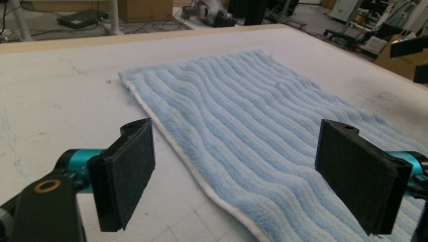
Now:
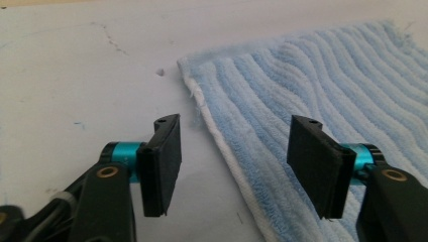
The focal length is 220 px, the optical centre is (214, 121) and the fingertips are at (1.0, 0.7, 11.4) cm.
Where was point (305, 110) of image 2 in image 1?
[199, 92]
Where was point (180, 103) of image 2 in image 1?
[121, 94]
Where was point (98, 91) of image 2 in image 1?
[67, 91]
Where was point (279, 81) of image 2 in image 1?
[184, 80]
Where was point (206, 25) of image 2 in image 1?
[137, 56]
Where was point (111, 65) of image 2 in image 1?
[75, 79]
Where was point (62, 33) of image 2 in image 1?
[40, 66]
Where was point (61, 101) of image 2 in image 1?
[43, 96]
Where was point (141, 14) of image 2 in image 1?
[94, 54]
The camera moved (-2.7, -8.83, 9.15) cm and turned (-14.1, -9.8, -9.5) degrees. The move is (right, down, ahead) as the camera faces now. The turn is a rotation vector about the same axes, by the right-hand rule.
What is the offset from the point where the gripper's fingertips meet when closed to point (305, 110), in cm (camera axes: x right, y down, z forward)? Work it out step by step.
Match in image 1: (199, 92)
Lens distortion: small
With the camera's turn undone = (199, 92) rotated by (14.1, 9.8, 9.5) degrees = (247, 35)
Shift in y = 35 − 110 = -75 px
Pixels from centre = 35 − 121 = -86 px
Depth = (focal length × move down − pixels from centre × move ahead) ÷ shift = (220 × (-8.83) − (-86) × 9.15) ÷ (-75) = (-1942.6 − (-786.9)) ÷ (-75) = -1155.7 ÷ (-75) = 15.4 cm
Right of the camera = (x − centre x) × depth ÷ focal length = (305 − 214) × 15.4 ÷ 220 = 6.4 cm
Down from the camera = (y − centre y) × depth ÷ focal length = (110 − 121) × 15.4 ÷ 220 = -0.8 cm
Offset = (right, down, depth) − fingertips = (6.4, -0.8, 15.4) − (1.0, 0.7, 11.4) = (5.4, -1.5, 4.0) cm
Is that point where the fingertips would close? no
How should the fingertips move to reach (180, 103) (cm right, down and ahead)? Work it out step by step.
Match in image 1: (121, 94)
Lens distortion: small
With the camera's turn undone = (121, 94) rotated by (14.1, 9.8, 9.5) degrees = (168, 27)
Shift in y = 27 − 103 = -76 px
Pixels from centre = 27 − 121 = -94 px
Depth = (focal length × move down − pixels from centre × move ahead) ÷ shift = (220 × (-8.83) − (-94) × 9.15) ÷ (-76) = (-1942.6 − (-860.1)) ÷ (-76) = -1082.5 ÷ (-76) = 14.2 cm
Right of the camera = (x − centre x) × depth ÷ focal length = (180 − 214) × 14.2 ÷ 220 = -2.2 cm
Down from the camera = (y − centre y) × depth ÷ focal length = (103 − 121) × 14.2 ÷ 220 = -1.2 cm
Offset = (right, down, depth) − fingertips = (-2.2, -1.2, 14.2) − (1.0, 0.7, 11.4) = (-3.2, -1.9, 2.8) cm
Is that point where the fingertips would close? no
